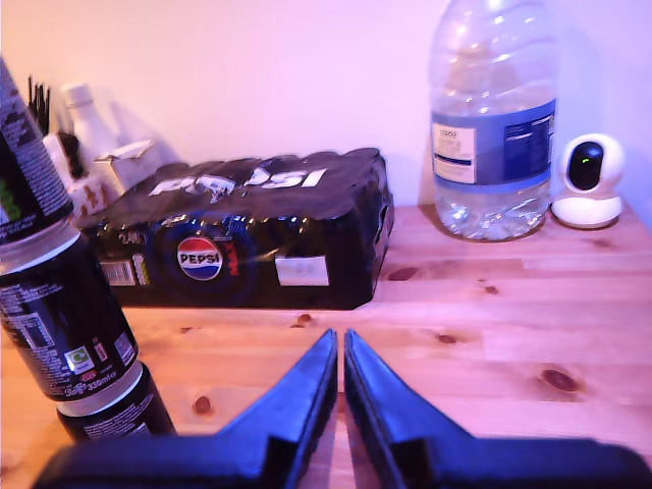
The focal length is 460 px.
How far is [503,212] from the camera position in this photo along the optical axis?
1.987ft

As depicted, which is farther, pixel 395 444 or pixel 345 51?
pixel 345 51

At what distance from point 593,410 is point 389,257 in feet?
1.05

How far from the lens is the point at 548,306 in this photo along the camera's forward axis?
49.9 cm

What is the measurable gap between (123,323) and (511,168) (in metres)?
0.47

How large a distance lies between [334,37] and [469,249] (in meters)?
0.36

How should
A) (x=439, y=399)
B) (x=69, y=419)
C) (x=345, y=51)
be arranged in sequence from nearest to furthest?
1. (x=69, y=419)
2. (x=439, y=399)
3. (x=345, y=51)

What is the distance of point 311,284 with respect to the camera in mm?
541

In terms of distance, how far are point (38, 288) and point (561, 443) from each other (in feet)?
0.96

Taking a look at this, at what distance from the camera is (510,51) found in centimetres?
51.6

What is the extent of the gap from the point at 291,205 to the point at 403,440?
48.6 centimetres

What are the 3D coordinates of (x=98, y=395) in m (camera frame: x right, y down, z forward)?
(-0.157, 0.100, 0.310)

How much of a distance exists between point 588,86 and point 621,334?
1.143 ft

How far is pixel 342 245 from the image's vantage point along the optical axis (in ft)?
1.69

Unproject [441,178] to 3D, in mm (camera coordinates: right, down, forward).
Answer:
(148, -93, 630)

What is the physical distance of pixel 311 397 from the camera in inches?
3.56

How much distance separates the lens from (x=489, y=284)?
55.0 cm

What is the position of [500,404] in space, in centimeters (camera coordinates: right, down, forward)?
(14.3, 13.5, 39.6)

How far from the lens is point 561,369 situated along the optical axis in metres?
0.42

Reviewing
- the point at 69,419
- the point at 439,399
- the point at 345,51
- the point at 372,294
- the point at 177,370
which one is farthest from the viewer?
the point at 345,51

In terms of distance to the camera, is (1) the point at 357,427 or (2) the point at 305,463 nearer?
(2) the point at 305,463

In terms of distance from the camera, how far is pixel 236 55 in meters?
0.72
